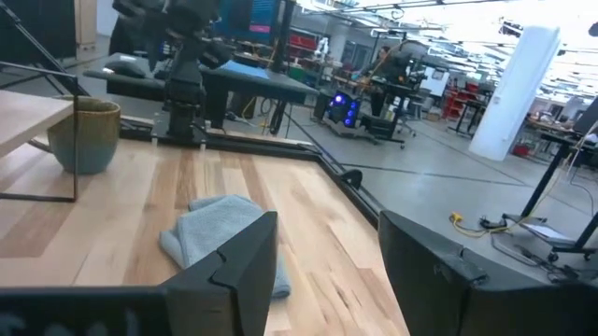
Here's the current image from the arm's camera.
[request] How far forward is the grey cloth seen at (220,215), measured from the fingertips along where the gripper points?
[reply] Approximately 29.2 cm
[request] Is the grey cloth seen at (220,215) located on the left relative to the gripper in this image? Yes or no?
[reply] Yes
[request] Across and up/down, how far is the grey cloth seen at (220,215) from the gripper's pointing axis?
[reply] 12.4 cm left, 16.1 cm down
